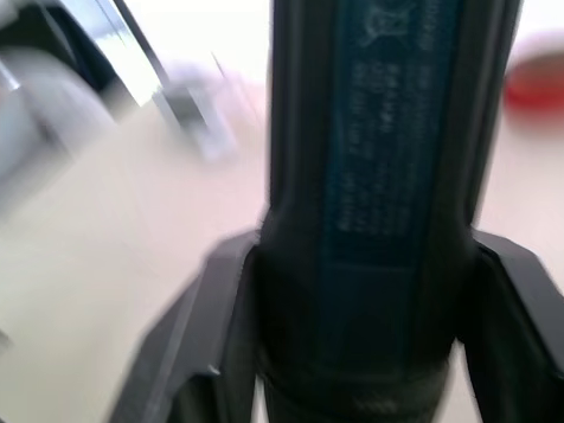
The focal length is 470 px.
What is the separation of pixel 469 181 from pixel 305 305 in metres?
0.031

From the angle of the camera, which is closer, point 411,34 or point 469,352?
point 411,34

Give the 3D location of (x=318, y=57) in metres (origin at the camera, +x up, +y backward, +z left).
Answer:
(0.020, -0.060, -0.005)

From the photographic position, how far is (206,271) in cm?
7.2

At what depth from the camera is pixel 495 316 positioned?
67 millimetres

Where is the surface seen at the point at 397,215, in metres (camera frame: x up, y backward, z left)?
(0.000, -0.065, -0.016)

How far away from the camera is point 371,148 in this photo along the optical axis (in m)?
0.061

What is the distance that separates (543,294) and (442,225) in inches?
0.66

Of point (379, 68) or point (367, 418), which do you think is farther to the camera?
point (367, 418)

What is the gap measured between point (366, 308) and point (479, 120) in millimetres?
32

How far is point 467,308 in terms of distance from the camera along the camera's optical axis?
0.077m

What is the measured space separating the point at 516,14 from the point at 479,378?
56 mm

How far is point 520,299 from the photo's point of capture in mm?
62

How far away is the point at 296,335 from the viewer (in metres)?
0.077

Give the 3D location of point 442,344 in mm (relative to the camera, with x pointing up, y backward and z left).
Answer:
(-22, -77, -27)

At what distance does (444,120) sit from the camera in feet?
0.197

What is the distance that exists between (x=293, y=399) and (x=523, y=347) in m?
0.042

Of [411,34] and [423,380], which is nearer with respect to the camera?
[411,34]

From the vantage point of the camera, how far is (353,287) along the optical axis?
6.9 centimetres

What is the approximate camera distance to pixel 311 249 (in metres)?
0.069
